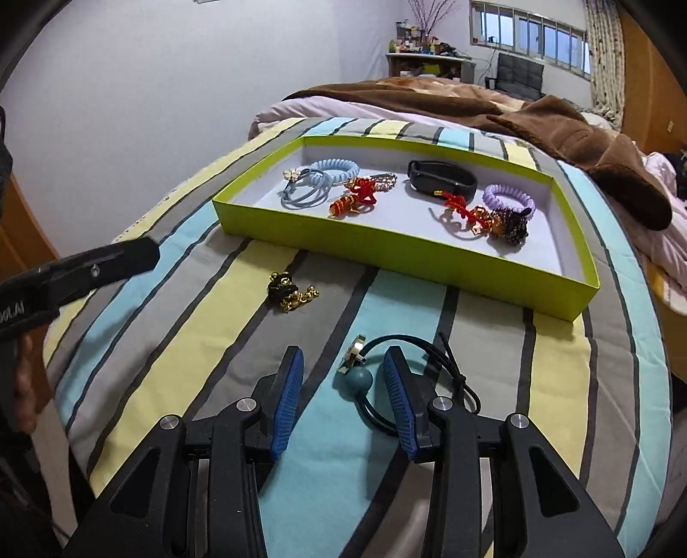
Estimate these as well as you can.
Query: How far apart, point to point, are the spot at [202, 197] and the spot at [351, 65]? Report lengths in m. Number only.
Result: 2.052
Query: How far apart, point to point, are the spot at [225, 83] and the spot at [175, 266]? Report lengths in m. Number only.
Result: 1.357
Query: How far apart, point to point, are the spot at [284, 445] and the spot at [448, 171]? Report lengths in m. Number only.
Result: 0.255
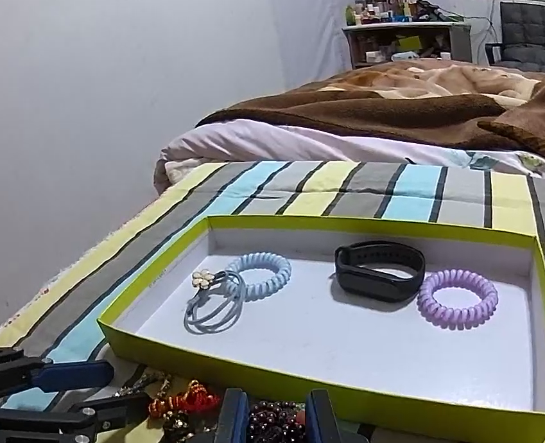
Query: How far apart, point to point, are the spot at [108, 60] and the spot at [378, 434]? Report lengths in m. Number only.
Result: 1.504
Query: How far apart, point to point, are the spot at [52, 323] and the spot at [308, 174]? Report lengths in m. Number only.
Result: 0.326
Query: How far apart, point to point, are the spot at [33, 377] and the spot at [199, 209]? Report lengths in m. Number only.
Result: 0.293
